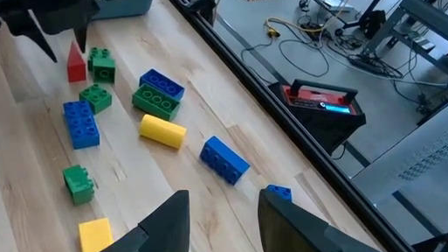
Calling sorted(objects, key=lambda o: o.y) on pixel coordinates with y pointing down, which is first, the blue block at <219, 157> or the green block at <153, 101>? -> the green block
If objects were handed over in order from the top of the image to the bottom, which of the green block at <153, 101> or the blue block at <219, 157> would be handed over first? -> the green block
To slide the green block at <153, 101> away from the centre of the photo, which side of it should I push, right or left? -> right
